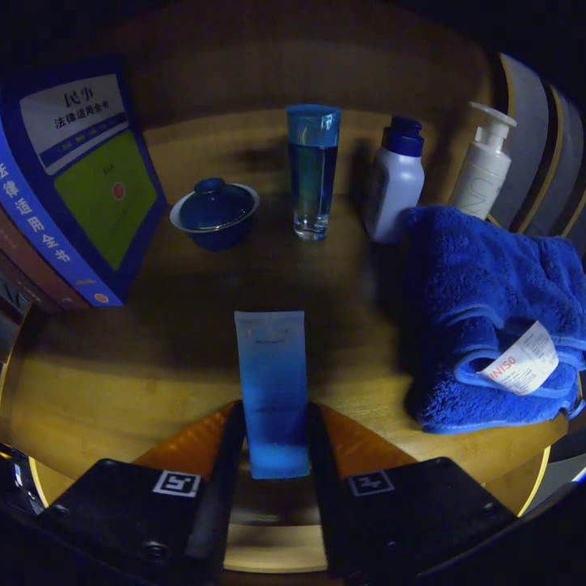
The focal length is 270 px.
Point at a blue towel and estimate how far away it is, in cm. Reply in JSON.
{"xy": [494, 279], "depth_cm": 10.5}
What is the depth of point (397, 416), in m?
0.14
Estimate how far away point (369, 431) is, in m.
0.10
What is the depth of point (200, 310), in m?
0.20
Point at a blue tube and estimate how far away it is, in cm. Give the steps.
Location: (273, 408)
Opposite edges: (242, 396), (306, 393)
Span in the image = sqrt((306 - 242)^2 + (396 - 393)^2) = 64 px
Physical span: about 3.3 cm
Distance = focal length * physical span / span in the image = 270 * 3.3 / 64 = 13.9 cm
